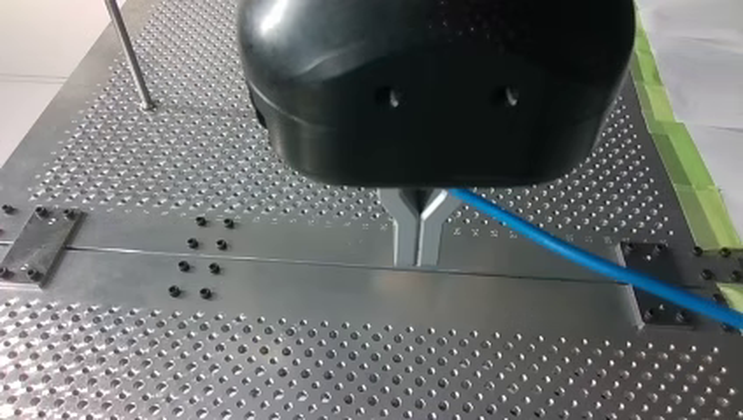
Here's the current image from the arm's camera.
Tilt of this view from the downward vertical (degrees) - 42°
